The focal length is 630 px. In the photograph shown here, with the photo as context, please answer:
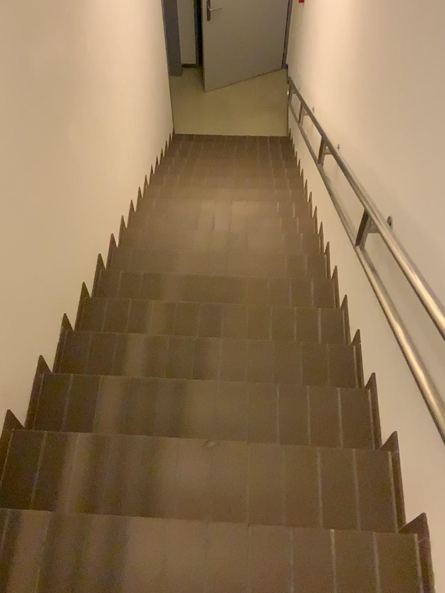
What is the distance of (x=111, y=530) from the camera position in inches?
62.8

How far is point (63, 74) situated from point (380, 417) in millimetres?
1743

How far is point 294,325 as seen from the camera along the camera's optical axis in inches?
109

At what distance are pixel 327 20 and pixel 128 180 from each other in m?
1.52

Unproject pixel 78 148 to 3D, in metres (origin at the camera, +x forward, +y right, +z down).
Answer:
(2.71, -0.63, -0.65)

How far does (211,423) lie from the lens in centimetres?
212

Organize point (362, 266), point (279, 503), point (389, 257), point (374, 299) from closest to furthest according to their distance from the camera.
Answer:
1. point (279, 503)
2. point (389, 257)
3. point (374, 299)
4. point (362, 266)

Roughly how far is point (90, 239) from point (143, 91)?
6.21 ft

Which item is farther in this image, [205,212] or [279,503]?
[205,212]

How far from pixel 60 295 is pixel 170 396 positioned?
0.67 m

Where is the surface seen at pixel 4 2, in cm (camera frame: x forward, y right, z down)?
(181, -63, -85)

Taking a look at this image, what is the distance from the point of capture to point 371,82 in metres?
2.35

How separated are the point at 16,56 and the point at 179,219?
85.5 inches

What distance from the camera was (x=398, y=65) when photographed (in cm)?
197

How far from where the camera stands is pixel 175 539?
158 cm

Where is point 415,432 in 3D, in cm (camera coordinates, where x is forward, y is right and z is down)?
(166, 51, 36)

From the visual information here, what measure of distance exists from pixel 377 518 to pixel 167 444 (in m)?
0.64

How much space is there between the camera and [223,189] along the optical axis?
15.4 feet

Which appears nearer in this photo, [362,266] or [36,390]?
[36,390]

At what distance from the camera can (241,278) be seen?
10.6ft

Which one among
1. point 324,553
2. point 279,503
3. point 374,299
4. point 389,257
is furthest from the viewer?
point 374,299

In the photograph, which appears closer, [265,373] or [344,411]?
[344,411]

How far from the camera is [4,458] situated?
6.05ft
